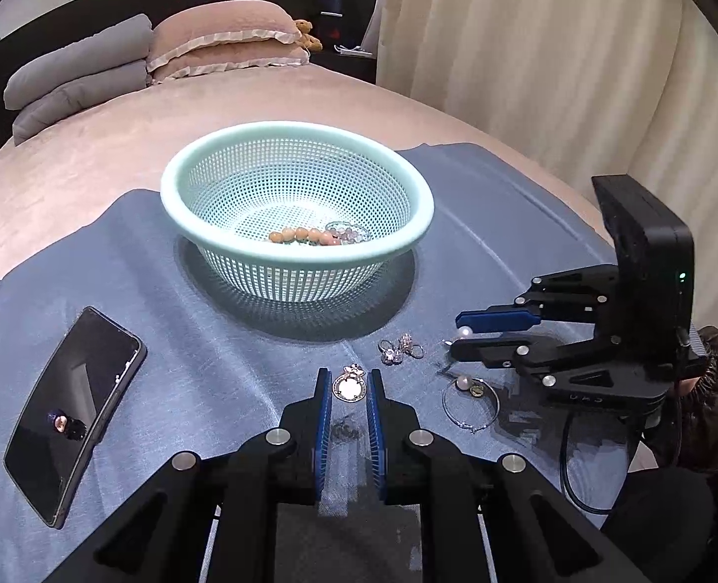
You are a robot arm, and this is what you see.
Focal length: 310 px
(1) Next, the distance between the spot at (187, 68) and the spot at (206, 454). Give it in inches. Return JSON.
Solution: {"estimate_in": 51.3}
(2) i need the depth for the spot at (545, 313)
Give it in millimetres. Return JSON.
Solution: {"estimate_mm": 188}
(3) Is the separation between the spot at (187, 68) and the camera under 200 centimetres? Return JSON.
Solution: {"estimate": true}
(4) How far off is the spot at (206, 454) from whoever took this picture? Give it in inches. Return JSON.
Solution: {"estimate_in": 5.6}
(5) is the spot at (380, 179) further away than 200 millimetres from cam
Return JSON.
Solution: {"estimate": true}
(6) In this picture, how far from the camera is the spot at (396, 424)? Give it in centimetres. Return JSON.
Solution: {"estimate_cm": 8.7}
